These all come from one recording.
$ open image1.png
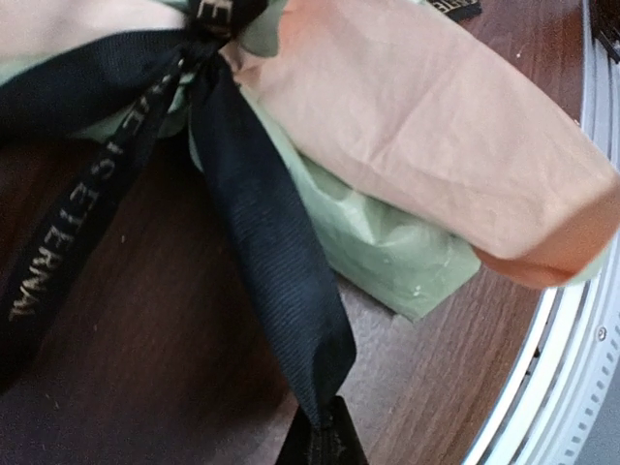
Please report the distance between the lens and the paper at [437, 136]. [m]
0.077 m.

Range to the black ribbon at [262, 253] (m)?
0.073 m.

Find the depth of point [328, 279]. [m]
0.080 m.

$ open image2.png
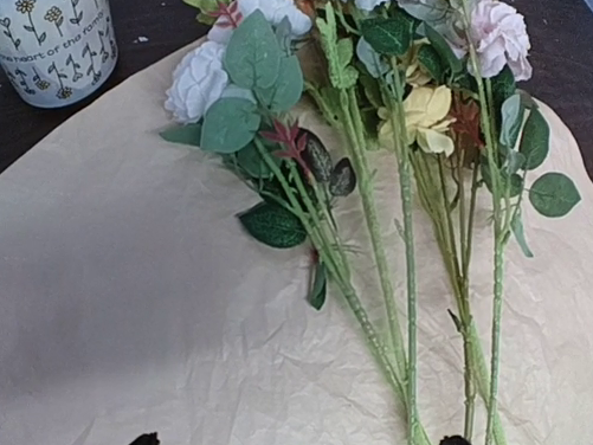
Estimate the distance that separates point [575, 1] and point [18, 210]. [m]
0.845 m.

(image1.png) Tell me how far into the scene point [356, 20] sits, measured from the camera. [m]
0.076 m.

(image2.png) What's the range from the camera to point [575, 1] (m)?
0.523 m.

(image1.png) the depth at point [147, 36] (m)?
0.068 m.

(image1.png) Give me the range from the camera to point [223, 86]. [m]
0.074 m.

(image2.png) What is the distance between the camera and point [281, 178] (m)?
0.246 m.

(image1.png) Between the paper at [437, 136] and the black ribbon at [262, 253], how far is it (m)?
0.052 m.

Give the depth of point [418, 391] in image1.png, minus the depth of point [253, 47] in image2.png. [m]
-0.099 m.

